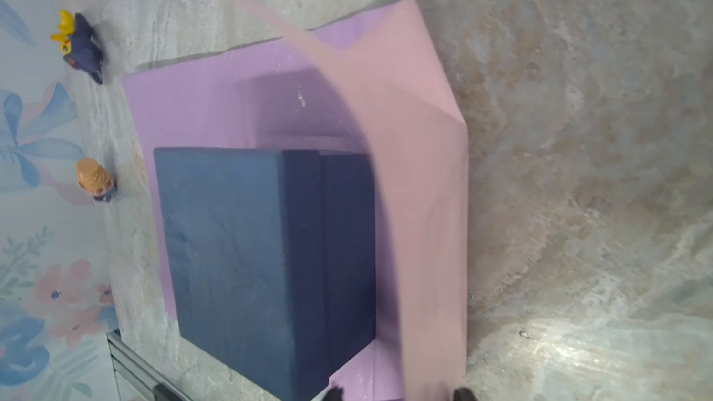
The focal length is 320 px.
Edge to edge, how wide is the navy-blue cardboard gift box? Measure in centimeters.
It measures about 14.7 centimeters.
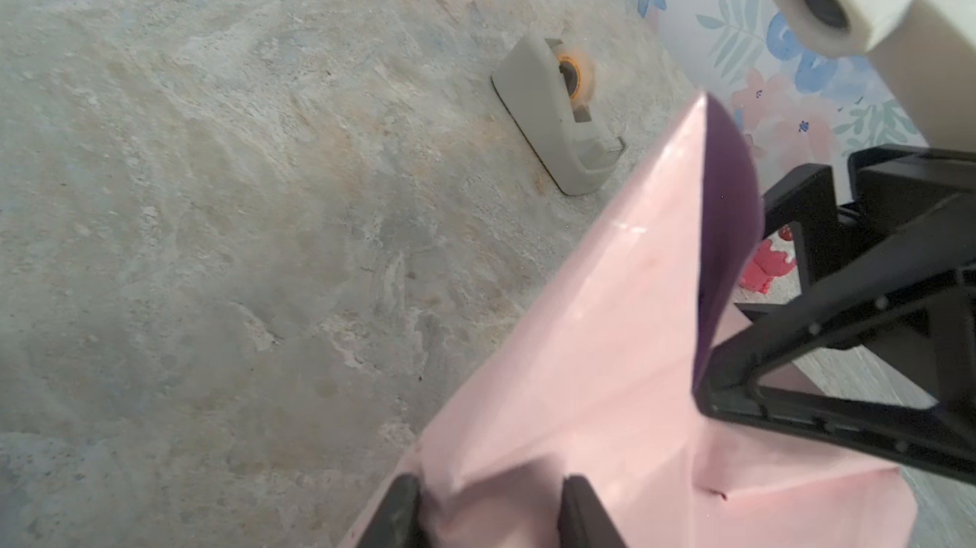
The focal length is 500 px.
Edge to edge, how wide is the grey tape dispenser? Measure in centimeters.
It measures about 6.0 centimeters.
